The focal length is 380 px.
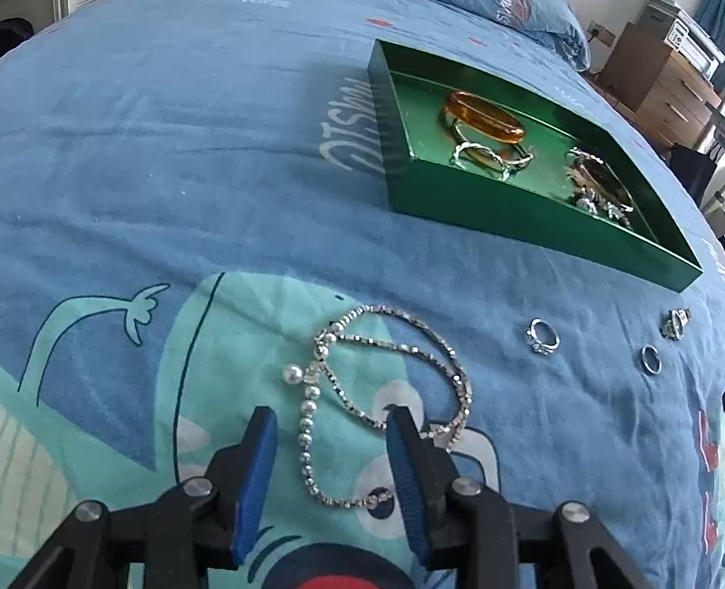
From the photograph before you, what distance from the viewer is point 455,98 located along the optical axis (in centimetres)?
26.8

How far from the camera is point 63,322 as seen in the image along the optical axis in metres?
0.12

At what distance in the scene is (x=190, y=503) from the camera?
6.5 cm

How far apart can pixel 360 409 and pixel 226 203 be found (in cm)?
11.6

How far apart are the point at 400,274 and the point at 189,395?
106mm

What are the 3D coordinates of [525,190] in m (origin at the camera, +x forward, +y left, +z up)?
(0.181, -0.087, 0.056)

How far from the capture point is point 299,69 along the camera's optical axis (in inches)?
10.99

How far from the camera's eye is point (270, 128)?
21.3 cm

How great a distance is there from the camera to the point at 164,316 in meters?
0.13

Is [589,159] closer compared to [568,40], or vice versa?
[589,159]

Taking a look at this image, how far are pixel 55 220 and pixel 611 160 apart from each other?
0.51 meters

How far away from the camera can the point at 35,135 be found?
17.5cm

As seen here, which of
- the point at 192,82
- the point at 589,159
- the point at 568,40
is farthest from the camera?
the point at 568,40

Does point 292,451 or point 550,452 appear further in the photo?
point 550,452

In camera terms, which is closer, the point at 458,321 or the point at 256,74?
the point at 458,321

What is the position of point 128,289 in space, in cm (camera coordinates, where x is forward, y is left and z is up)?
(13.6, 9.8, 0.3)

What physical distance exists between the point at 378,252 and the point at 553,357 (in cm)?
10.3

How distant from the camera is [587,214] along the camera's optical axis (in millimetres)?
193

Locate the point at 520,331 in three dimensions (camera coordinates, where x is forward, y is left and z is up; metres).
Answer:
(0.175, -0.079, -0.017)

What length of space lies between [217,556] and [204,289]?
4.28 inches

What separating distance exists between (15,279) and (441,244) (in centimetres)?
21.8

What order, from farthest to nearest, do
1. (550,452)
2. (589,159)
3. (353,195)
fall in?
(589,159)
(353,195)
(550,452)

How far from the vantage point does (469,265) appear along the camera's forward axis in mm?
189
